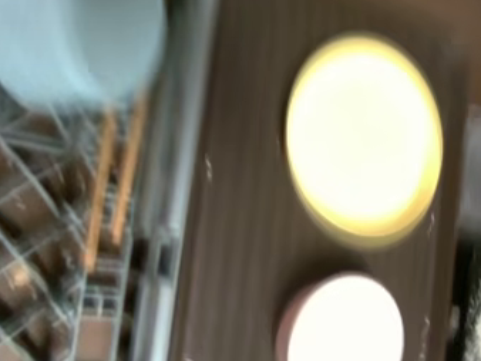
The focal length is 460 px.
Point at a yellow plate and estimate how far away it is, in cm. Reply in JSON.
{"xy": [363, 121], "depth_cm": 44.8}
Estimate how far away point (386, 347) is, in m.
0.45
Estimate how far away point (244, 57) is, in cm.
39.3
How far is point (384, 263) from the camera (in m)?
0.47
